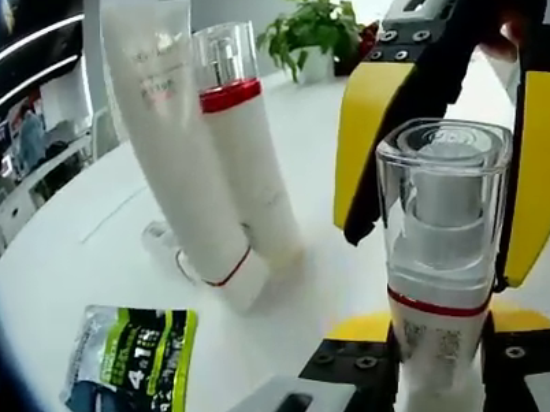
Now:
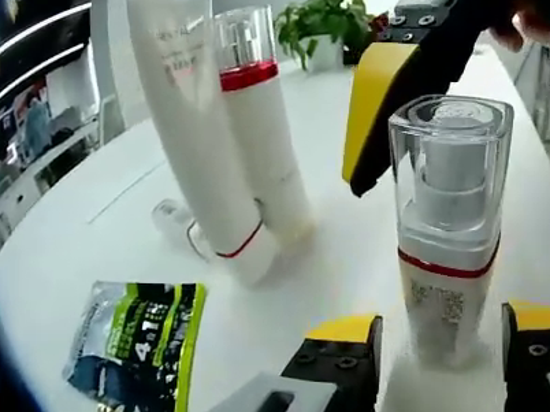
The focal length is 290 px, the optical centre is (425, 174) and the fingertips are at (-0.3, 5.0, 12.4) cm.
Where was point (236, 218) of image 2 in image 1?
[222, 244]
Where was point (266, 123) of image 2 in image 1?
[250, 145]
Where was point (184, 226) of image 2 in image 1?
[172, 250]
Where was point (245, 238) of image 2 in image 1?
[234, 265]
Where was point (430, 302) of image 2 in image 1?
[424, 340]
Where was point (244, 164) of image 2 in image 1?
[229, 188]
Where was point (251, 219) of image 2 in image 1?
[238, 245]
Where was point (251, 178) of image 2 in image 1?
[237, 202]
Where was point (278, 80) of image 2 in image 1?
[262, 98]
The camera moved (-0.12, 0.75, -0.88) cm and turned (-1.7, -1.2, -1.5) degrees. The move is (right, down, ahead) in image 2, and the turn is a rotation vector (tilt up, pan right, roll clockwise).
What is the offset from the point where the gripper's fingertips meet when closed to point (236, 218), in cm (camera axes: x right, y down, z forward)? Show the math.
Same point in image 1: (222, 244)
Lens distortion: too large to triangulate
Estimated depth ≈ 14.4 cm
Right of the camera ≈ -11.3 cm
Down from the camera ≈ 2.6 cm
Offset = (right, down, depth) - fingertips = (-11.3, 2.6, 14.4) - (-0.3, 5.0, 12.4) = (-11.0, -2.4, 2.0) cm
Would the fingertips close on that exact spot? no
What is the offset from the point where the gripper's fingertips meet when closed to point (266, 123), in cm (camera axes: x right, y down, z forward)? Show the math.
Same point in image 1: (250, 145)
Lens distortion: too large to triangulate
Estimated depth ≈ 15.8 cm
Right of the camera ≈ -9.9 cm
Down from the camera ≈ -3.1 cm
Offset = (right, down, depth) - fingertips = (-9.9, -3.1, 15.8) - (-0.3, 5.0, 12.4) = (-9.6, -8.1, 3.4) cm
Would the fingertips close on that exact spot? no
